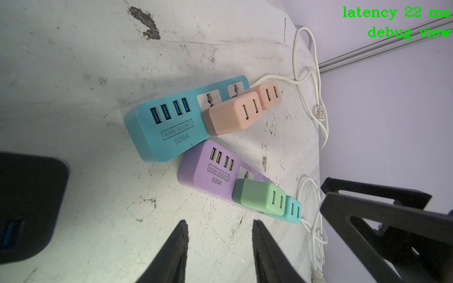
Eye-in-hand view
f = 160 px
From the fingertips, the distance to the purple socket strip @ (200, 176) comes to 0.068 metres.
